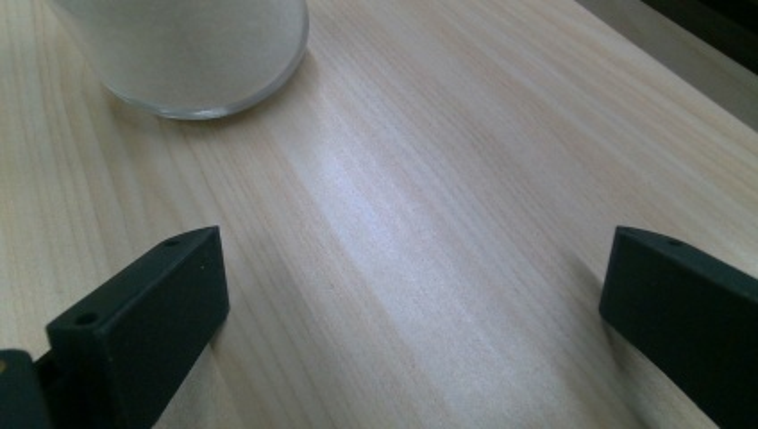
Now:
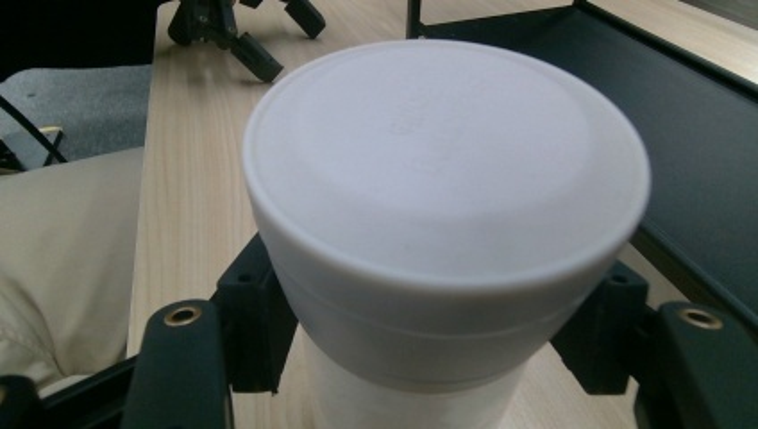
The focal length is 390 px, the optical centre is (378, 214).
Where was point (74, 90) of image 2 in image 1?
out of view
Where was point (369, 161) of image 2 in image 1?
out of view
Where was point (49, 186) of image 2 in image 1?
out of view
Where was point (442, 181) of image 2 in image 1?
out of view
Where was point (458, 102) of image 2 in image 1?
out of view
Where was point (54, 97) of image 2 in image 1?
out of view
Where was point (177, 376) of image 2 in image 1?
on the gripper
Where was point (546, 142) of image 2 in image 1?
out of view
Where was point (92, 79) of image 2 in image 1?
out of view
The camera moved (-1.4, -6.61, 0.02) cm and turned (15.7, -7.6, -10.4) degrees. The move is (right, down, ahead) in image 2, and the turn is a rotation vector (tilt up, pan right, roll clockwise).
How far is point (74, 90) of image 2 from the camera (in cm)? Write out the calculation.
Match in image 1: out of view, so can't triangulate
Depth by eye ~ 148.0 cm
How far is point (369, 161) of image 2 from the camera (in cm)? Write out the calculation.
Match in image 1: out of view, so can't triangulate
Depth by eye ~ 5.9 cm
